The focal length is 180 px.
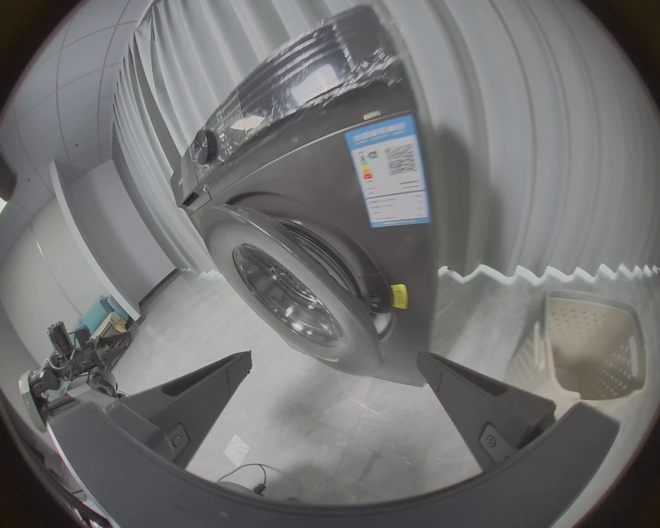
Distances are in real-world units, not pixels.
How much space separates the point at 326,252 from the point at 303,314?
29.5 cm

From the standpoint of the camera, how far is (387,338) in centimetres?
36.2

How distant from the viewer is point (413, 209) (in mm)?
177

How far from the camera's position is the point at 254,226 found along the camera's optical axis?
19.6 cm

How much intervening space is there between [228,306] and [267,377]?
0.896 meters

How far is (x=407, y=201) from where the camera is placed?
17.4cm

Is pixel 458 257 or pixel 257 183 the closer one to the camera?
pixel 257 183

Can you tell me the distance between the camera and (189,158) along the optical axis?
280mm

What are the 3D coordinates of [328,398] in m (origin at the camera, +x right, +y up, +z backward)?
(-0.008, -0.512, -0.580)

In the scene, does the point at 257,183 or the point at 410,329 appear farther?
the point at 410,329

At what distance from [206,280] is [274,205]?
2.435m

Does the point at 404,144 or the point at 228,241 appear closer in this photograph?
the point at 404,144

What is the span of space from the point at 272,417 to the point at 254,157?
0.855m

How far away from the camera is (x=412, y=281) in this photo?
0.237 m

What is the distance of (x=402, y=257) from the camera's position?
221mm

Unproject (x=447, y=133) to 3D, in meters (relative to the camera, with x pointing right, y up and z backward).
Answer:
(0.420, 0.469, -0.481)

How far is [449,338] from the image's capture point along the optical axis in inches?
23.41
